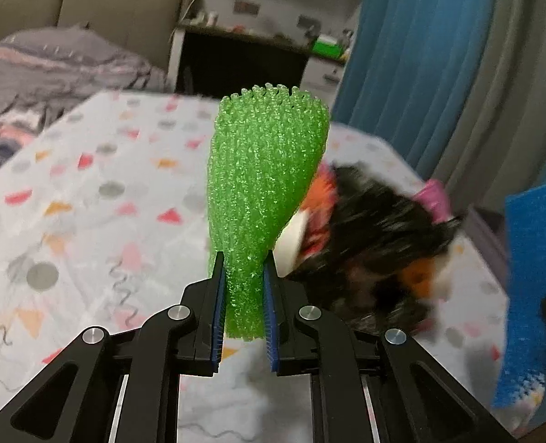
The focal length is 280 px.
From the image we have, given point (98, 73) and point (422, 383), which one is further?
point (98, 73)

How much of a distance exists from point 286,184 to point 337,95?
1.46 metres

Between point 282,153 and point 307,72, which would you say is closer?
point 282,153

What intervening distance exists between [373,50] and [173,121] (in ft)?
3.46

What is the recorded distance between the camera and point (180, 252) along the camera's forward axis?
0.26 metres

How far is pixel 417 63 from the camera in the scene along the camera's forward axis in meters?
0.76

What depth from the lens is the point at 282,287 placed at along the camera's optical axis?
9.5 cm

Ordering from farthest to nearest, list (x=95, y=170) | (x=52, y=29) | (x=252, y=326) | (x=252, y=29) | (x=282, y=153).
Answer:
(x=252, y=29) > (x=52, y=29) > (x=95, y=170) > (x=282, y=153) > (x=252, y=326)

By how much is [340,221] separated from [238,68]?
155.3 cm

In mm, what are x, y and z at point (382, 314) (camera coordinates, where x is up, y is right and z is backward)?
(-82, 96, -221)

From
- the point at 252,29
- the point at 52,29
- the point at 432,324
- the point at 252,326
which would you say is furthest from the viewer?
the point at 252,29

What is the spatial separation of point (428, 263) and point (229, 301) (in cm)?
17.6

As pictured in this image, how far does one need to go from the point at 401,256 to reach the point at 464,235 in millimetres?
394

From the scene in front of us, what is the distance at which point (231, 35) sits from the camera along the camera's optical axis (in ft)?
3.85

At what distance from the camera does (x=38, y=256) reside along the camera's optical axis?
19.0cm

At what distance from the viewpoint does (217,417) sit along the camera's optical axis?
0.504ft

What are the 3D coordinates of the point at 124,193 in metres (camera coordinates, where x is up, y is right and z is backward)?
(0.030, -0.174, -0.293)

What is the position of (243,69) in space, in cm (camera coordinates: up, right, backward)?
(88.0, -15.6, -144.7)

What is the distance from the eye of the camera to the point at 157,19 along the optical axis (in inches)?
47.90

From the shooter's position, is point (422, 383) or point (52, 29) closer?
point (422, 383)

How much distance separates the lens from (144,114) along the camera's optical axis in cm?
47.8

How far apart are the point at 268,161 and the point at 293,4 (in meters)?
2.01

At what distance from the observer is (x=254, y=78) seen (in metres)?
1.47
